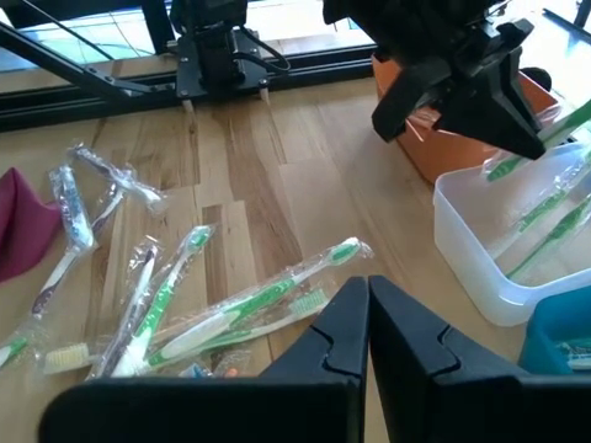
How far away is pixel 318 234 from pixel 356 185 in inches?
3.20

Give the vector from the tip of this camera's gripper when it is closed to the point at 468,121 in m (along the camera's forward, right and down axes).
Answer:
(0.171, 0.105, -0.091)

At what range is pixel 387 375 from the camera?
81 mm

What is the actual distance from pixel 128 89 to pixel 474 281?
0.49m

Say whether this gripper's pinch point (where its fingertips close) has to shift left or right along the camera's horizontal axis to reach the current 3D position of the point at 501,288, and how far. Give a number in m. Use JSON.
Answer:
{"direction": "right", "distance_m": 0.121}

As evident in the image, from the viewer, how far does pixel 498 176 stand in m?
0.32

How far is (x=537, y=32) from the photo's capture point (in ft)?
8.33

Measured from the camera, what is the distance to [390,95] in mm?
238

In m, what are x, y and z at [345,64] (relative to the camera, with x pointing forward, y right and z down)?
(0.590, 0.076, -0.234)

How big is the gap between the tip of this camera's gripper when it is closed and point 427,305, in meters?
0.23

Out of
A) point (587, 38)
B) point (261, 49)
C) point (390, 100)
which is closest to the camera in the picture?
point (390, 100)

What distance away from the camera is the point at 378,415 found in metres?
0.26

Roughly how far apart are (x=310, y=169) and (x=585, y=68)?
2.53 meters

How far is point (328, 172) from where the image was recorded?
44.3 centimetres

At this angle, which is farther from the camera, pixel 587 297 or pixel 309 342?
pixel 587 297

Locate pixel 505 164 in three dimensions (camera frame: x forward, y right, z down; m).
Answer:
(0.307, 0.170, -0.046)

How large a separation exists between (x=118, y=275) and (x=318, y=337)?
337 mm

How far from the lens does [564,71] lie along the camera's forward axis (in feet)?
7.00

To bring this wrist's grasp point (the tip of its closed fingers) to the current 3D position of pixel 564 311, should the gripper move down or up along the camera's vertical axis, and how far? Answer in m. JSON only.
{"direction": "down", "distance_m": 0.042}

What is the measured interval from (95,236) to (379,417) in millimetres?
304

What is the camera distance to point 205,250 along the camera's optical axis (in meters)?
0.38

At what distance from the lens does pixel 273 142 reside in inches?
19.39

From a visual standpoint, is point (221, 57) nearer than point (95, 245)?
No

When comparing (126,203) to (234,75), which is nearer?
(126,203)

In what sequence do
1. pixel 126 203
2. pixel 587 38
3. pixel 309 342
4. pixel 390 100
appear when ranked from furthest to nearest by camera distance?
pixel 587 38, pixel 126 203, pixel 390 100, pixel 309 342

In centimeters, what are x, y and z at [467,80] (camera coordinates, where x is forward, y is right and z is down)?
(25.6, 11.5, -9.4)

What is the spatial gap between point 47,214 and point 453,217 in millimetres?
366
